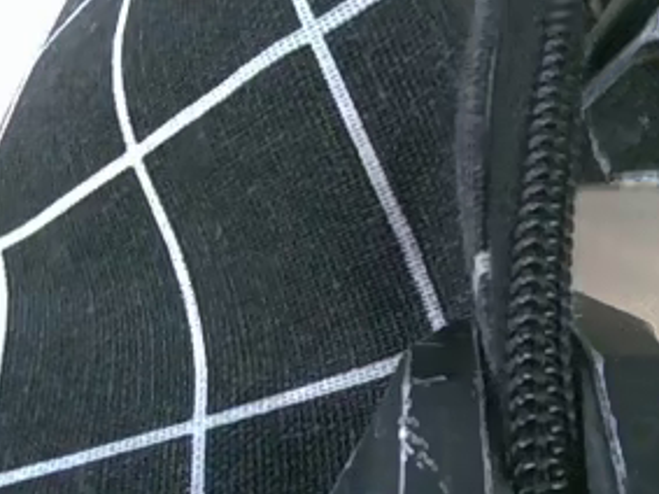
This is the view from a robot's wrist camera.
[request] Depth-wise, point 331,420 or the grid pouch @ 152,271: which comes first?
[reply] point 331,420
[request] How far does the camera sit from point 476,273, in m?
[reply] 0.079 m
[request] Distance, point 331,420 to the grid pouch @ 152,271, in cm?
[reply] 4.0 cm
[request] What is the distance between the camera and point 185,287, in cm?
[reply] 11.8 cm
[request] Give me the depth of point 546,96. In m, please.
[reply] 0.076 m
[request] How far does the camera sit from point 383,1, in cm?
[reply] 11.3 cm
